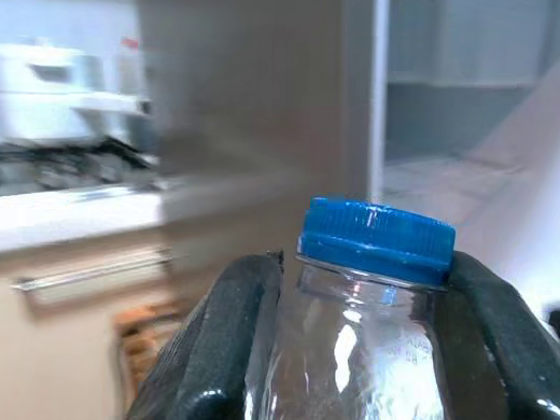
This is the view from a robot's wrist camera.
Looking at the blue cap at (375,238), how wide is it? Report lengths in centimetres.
about 1.3 cm
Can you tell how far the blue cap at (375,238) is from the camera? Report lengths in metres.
about 0.084 m
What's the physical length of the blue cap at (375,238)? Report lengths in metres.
about 0.030 m
